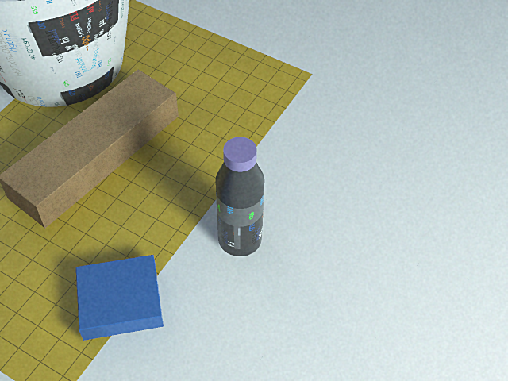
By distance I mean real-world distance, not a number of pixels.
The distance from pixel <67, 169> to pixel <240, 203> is 209 mm.
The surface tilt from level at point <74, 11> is 83 deg.
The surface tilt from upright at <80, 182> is 0 deg.
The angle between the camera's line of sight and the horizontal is 54 deg.
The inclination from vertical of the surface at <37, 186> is 90 deg.
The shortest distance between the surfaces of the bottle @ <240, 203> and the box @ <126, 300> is 70 mm.
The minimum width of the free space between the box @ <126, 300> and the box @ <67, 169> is 75 mm.
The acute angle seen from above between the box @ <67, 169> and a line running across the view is 51 deg.
